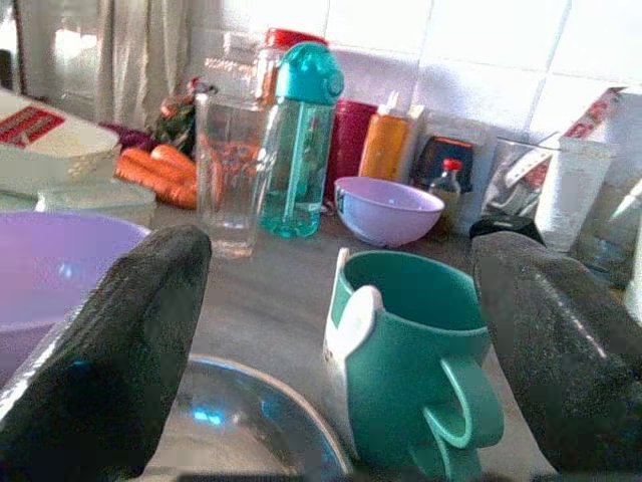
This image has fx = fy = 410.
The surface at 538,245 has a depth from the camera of 83 mm.
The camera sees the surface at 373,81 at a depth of 691 mm.
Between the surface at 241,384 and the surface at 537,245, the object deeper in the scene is the surface at 241,384.
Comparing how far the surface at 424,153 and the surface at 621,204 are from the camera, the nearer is the surface at 621,204.
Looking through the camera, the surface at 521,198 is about 520 mm away.
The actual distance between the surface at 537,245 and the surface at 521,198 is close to 489 mm.
